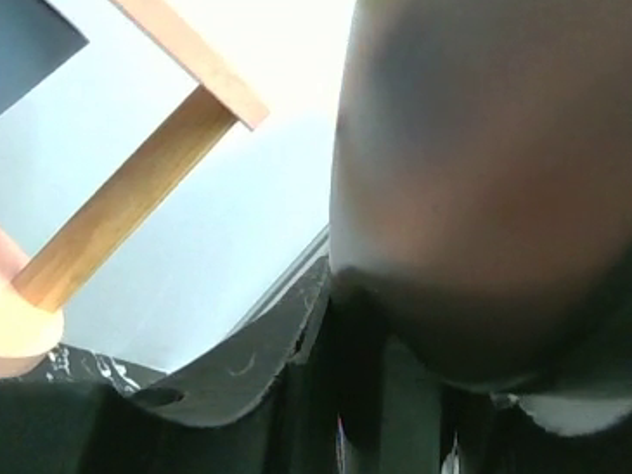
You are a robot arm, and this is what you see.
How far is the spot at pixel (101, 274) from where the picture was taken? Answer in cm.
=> 86.8
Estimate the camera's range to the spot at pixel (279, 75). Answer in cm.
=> 83.2
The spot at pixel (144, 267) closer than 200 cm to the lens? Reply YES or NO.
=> YES
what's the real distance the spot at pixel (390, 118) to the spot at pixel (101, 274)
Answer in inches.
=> 32.5
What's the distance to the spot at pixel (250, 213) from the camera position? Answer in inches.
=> 38.1
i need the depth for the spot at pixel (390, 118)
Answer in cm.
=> 8.9
